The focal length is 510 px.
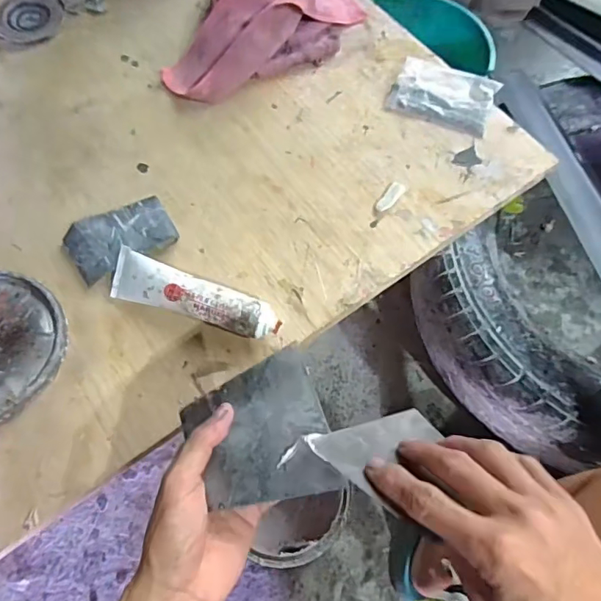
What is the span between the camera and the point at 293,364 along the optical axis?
36.6 cm

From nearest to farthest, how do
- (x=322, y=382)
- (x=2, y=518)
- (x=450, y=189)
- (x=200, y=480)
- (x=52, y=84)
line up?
(x=200, y=480) → (x=2, y=518) → (x=450, y=189) → (x=52, y=84) → (x=322, y=382)

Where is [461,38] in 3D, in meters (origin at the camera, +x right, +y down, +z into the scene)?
(0.267, -0.435, 0.840)

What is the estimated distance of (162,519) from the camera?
31.3cm

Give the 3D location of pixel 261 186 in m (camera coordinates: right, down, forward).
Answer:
(-0.043, -0.124, 0.554)

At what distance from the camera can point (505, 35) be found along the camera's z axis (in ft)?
3.79

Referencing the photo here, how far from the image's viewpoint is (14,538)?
0.42 m

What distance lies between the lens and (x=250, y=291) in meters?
0.50

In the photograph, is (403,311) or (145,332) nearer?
(145,332)

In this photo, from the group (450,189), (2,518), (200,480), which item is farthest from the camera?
(450,189)

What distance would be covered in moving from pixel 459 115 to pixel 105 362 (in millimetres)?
464

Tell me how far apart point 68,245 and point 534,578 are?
1.594 ft

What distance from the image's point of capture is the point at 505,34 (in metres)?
1.16

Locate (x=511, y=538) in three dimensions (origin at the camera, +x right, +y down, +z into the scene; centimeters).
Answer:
(10.4, 11.7, 24.9)

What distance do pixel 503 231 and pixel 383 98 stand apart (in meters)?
0.45

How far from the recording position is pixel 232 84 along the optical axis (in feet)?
1.95

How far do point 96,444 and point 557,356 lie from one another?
0.53m

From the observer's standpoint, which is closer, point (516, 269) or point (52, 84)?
point (52, 84)

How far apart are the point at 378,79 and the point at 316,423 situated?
17.40 inches

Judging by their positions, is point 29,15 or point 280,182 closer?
point 280,182

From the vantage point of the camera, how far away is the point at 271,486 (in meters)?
0.33

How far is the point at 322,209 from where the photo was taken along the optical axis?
0.54 m

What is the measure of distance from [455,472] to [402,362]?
579mm
